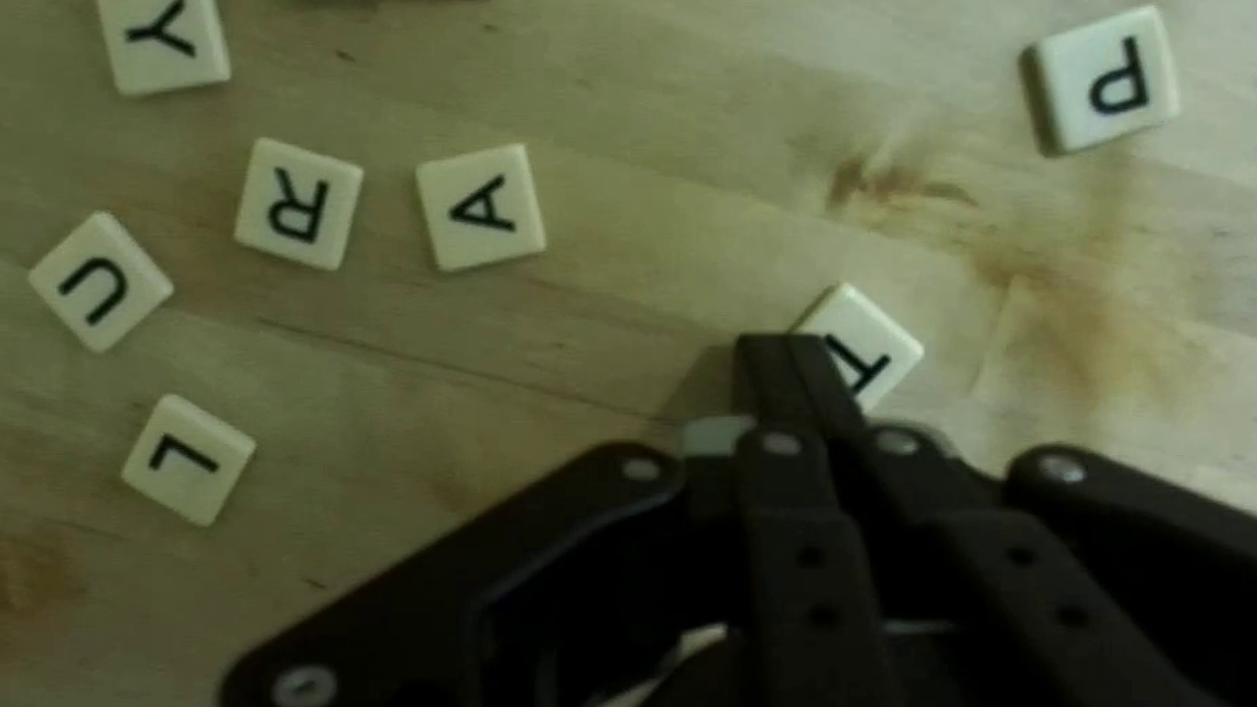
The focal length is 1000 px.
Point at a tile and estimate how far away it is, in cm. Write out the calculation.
Pixel: (481, 207)
Endpoints: (423, 221), (536, 196)
Span in the image = √((536 - 423)² + (221 - 196)²) = 116 px
Actual span ≈ 2.0 cm
Distance = focal length × actual span / span in the image = 1000 × 2.0 / 116 = 17.2 cm
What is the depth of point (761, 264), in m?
0.17
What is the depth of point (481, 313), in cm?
17.7
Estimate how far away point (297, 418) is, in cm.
18.2
